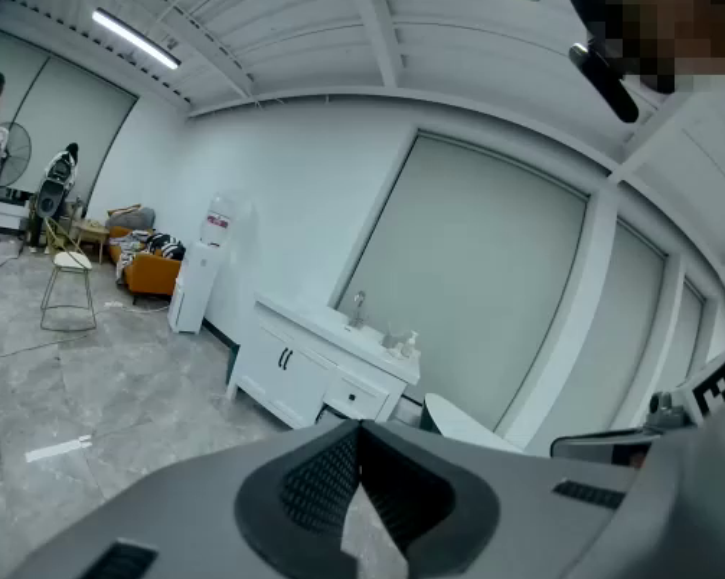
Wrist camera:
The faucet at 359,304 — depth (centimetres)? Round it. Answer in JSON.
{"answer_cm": 146}

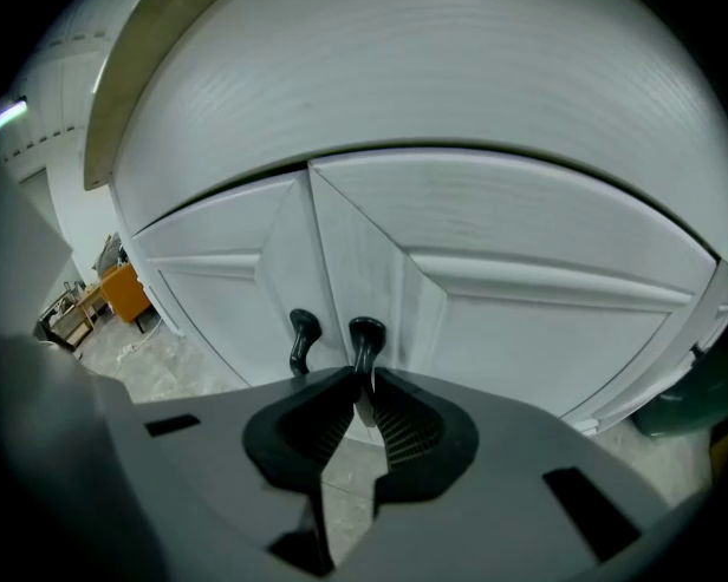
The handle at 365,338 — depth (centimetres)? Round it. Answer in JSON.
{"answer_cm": 10}

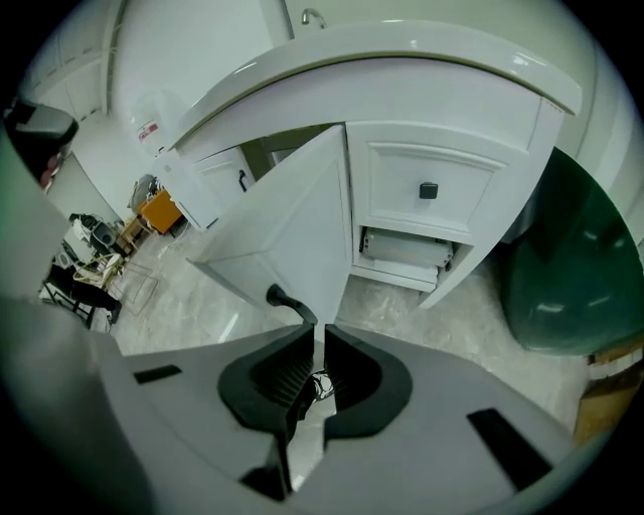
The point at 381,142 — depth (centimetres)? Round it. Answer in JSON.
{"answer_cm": 19}

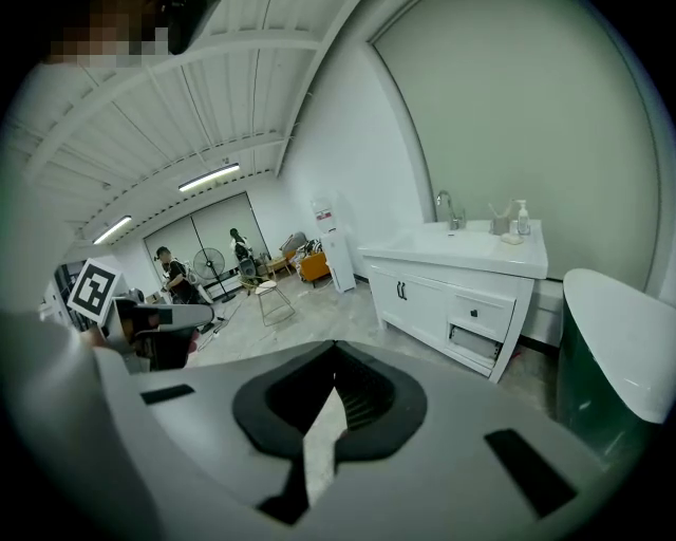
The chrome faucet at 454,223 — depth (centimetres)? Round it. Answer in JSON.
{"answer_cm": 86}

